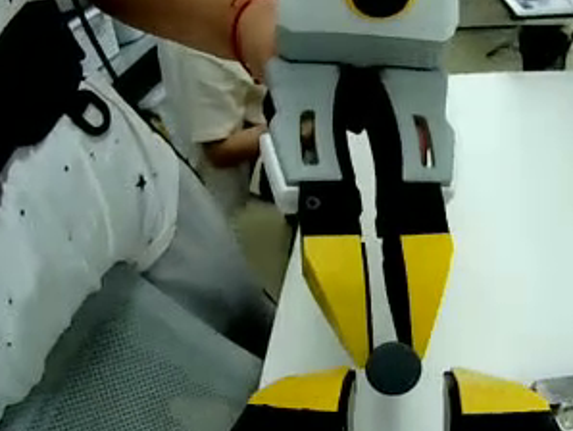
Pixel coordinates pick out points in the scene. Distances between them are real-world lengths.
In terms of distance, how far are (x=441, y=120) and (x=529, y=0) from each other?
0.568 m

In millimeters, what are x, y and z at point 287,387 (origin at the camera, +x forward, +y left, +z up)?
(98, 2, -44)

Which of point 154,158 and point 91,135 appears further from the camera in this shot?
point 154,158

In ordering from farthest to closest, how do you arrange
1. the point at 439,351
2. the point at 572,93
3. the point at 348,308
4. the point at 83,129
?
the point at 572,93 → the point at 439,351 → the point at 83,129 → the point at 348,308

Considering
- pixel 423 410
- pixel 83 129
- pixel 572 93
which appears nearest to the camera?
pixel 83 129

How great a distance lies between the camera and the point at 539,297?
29.7cm

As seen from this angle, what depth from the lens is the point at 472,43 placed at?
2358 millimetres

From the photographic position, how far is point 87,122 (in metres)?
0.237

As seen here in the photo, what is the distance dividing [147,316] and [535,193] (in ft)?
1.280

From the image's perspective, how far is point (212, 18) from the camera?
0.295 meters

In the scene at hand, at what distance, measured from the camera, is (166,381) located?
0.971 ft

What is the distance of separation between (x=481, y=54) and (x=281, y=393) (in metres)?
2.661

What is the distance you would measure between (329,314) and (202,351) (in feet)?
0.698

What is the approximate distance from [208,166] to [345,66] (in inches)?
33.85

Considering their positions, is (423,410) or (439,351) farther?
(439,351)

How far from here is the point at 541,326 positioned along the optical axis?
0.279m

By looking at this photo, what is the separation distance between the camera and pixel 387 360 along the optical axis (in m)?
0.123

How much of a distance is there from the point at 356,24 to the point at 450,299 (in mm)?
261

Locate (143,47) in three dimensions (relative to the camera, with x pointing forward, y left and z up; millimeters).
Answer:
(1840, 756, 800)

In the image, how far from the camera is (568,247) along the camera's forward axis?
31.6cm

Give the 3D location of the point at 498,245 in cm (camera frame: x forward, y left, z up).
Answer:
(34.8, -19.8, -3.2)

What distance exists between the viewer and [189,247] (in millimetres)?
348

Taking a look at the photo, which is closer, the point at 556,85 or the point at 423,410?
the point at 423,410
